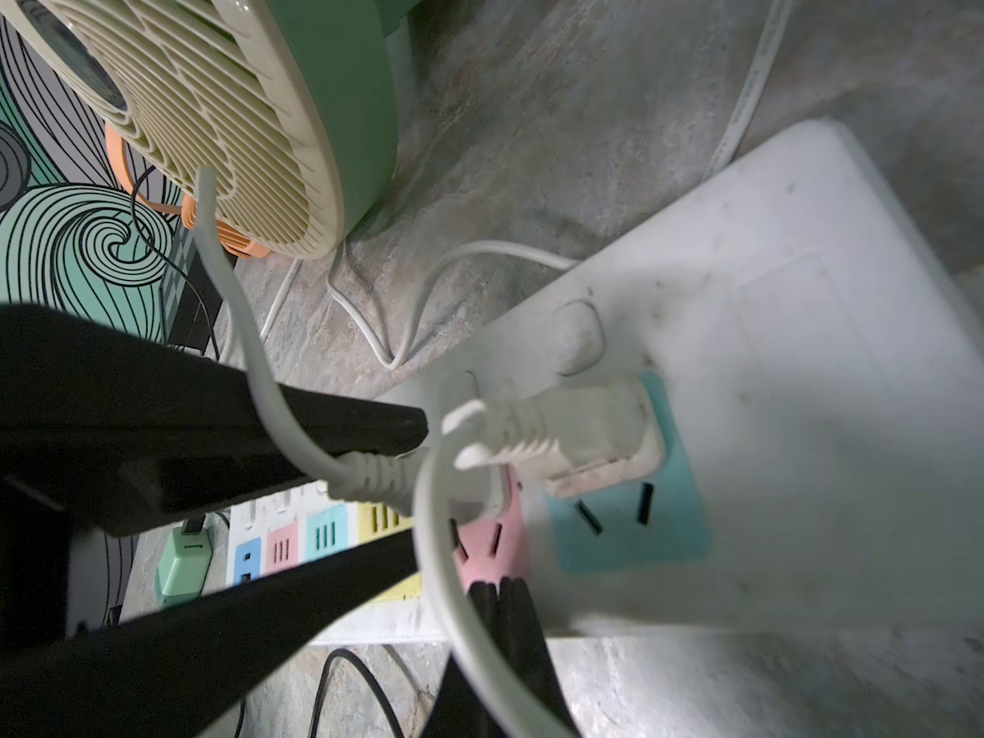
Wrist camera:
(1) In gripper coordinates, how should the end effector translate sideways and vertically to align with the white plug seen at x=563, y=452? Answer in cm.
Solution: right: 1.5 cm, up: 3.4 cm
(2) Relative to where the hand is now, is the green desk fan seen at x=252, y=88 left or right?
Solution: left
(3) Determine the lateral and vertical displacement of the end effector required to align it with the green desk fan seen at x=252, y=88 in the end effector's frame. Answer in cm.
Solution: left: 8.7 cm, up: 10.4 cm
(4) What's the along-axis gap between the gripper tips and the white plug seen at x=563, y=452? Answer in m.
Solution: 0.007 m
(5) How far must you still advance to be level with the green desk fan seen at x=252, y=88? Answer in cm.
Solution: 11.0 cm
